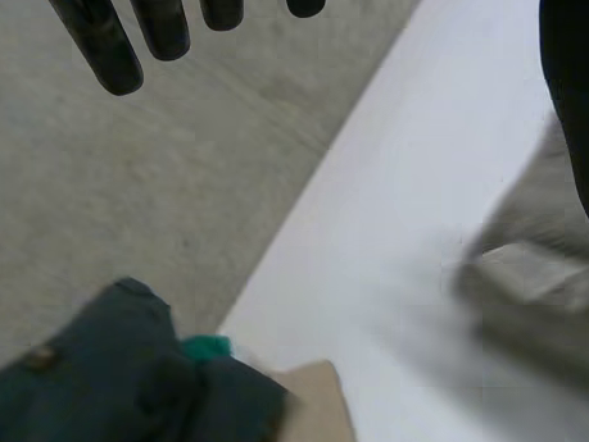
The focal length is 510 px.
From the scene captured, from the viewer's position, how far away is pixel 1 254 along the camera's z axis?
608mm

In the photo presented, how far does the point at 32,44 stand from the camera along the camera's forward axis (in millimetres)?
593

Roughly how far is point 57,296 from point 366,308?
0.429 m

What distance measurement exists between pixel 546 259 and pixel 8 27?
617 mm

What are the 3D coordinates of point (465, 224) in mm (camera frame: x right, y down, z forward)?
(111, 2, 321)

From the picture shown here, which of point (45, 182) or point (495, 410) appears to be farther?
point (45, 182)

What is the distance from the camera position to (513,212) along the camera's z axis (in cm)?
28.6

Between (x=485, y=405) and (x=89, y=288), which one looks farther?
(x=89, y=288)

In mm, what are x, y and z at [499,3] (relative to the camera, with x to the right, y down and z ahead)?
(196, -209, 464)

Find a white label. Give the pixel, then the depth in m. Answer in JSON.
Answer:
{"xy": [537, 276], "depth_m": 0.245}

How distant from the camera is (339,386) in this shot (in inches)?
13.48

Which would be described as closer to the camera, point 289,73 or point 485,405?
point 485,405

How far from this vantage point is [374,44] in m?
0.712

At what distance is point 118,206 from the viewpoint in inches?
25.18

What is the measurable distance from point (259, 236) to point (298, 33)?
0.282 meters

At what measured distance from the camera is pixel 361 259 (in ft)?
1.391

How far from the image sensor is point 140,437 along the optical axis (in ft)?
0.828

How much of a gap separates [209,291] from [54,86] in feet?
1.040
